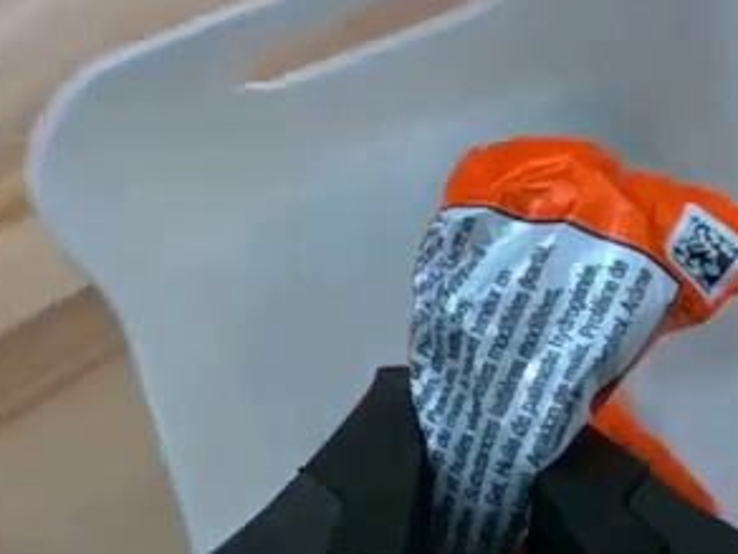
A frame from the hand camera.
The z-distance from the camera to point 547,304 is 0.081 meters.
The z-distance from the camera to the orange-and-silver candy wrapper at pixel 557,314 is 0.080 meters.
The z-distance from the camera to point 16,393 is 0.230 meters.
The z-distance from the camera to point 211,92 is 0.167 meters.
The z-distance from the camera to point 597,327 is 0.079 meters.
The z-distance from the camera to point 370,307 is 0.217 meters.
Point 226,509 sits 0.177 meters from the camera.
